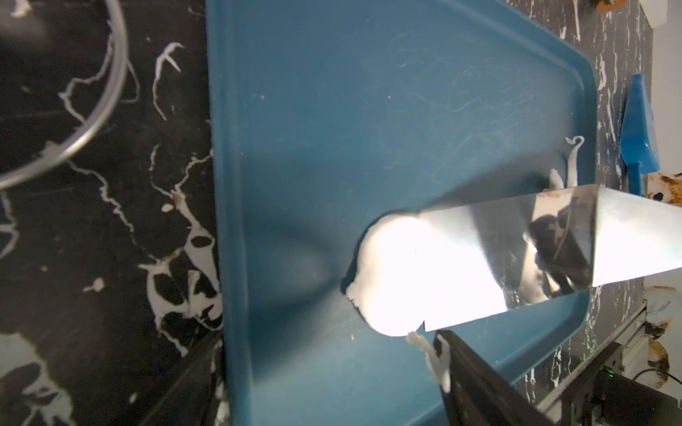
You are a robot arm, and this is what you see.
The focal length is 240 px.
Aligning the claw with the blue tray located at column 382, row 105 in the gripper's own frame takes 2.6 centimeters to the right and 7.6 centimeters up.
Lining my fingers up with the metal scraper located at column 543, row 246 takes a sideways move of 13.5 centimeters to the right.
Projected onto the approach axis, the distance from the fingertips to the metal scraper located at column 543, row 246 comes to 6.4 centimeters.
